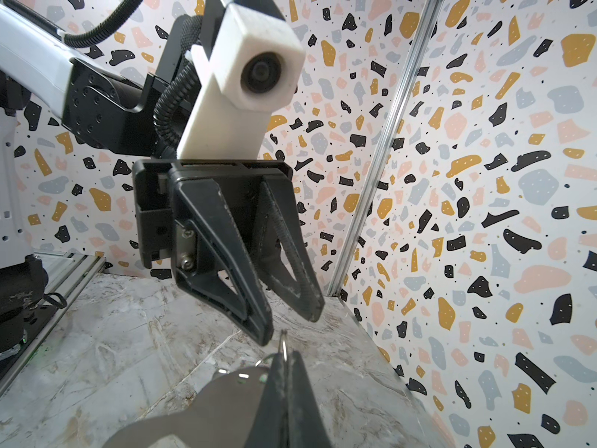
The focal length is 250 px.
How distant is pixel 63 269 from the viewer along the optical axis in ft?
1.878

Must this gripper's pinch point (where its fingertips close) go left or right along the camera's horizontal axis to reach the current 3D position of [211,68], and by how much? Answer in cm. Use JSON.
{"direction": "left", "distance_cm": 3.4}

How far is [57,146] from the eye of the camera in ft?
1.860

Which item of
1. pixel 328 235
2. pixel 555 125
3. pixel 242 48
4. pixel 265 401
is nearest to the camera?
pixel 265 401

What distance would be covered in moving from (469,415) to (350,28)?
35.16 inches

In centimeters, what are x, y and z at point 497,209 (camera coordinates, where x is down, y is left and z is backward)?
(-2.7, -39.4, -51.7)

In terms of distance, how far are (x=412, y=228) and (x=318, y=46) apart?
53.5 cm

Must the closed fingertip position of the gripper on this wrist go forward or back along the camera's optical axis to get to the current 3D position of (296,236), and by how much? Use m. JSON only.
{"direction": "forward", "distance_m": 0.044}

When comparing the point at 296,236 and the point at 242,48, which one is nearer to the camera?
the point at 242,48

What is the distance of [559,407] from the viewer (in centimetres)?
39.7

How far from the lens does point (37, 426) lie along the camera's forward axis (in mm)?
308

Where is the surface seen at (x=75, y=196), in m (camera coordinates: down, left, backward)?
(-0.064, 0.566, -0.607)

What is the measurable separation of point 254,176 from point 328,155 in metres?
0.682

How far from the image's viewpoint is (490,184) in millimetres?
535

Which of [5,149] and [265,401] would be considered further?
[5,149]

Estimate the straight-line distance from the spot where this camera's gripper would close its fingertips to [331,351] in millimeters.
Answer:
584

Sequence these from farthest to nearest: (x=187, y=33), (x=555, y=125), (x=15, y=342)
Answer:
(x=555, y=125) → (x=15, y=342) → (x=187, y=33)

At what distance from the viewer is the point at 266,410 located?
6.6 cm

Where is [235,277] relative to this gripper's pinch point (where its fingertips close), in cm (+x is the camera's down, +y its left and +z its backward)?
(-2.6, 2.4, -2.1)

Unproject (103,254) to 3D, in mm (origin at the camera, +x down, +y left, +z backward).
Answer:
(77, 536, -662)

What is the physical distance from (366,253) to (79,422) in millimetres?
741

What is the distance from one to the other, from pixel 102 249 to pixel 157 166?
0.705 metres

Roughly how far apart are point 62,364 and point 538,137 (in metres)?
0.896

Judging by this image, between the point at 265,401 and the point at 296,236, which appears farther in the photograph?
the point at 296,236

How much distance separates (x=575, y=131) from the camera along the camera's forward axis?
0.435 metres

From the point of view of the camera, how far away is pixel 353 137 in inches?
31.51

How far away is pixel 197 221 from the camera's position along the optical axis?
4.83 inches
